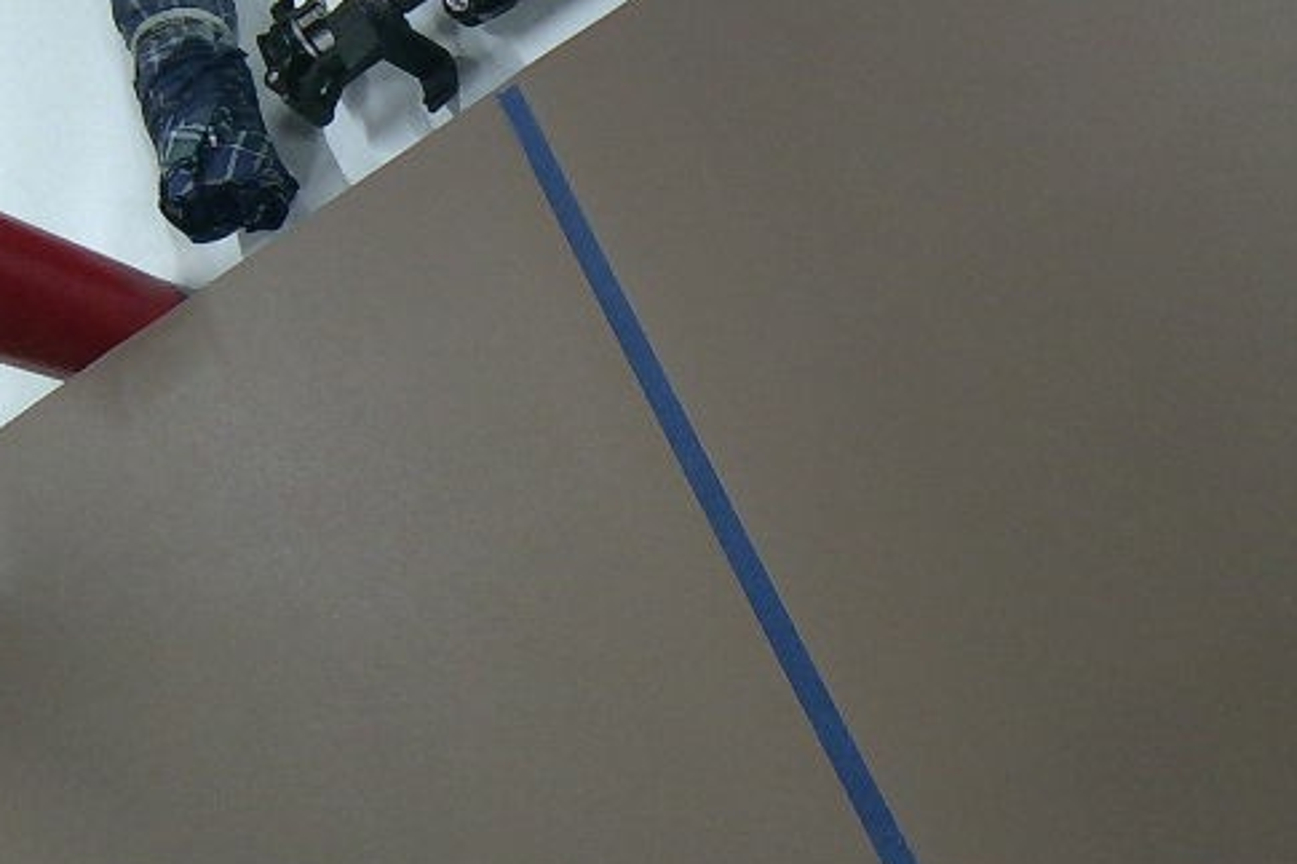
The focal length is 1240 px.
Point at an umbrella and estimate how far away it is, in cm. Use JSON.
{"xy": [223, 177], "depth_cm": 58.5}
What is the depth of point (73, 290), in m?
0.563
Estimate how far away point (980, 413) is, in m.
0.416
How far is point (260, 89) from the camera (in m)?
0.638
